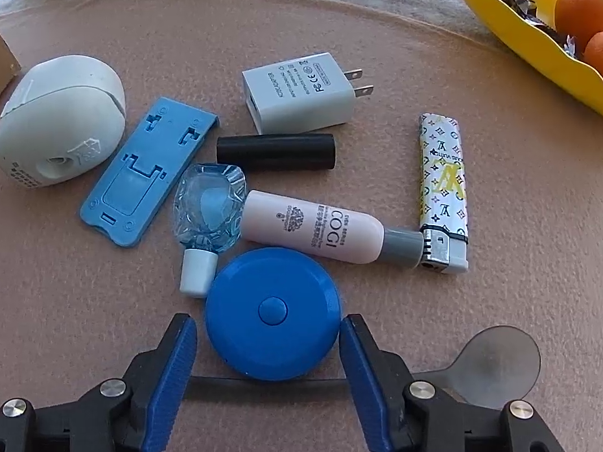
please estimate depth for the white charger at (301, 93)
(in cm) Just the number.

14.8

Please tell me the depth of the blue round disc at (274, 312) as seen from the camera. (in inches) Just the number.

4.7

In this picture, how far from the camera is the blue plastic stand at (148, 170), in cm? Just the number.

15.4

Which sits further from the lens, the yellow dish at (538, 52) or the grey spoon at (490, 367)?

yellow dish

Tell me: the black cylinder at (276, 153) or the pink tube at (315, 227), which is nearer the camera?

pink tube

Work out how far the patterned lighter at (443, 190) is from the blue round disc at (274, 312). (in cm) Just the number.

9.1

